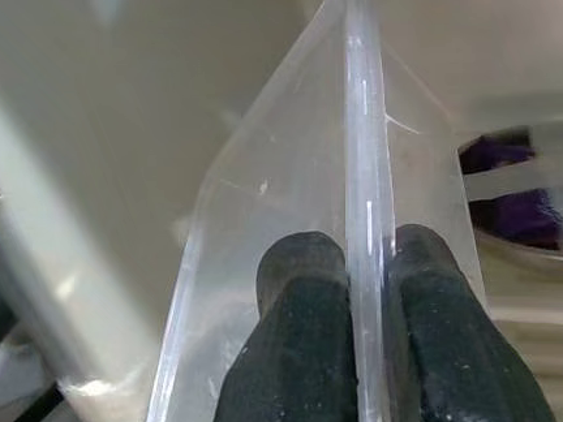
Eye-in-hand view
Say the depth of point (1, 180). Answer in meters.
0.21 m.
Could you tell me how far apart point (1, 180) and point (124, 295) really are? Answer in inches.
3 in.
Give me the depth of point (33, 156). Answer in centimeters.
23 cm.
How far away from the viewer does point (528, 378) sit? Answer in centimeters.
6 cm.
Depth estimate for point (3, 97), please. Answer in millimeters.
214 mm.
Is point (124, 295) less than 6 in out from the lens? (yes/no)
No.
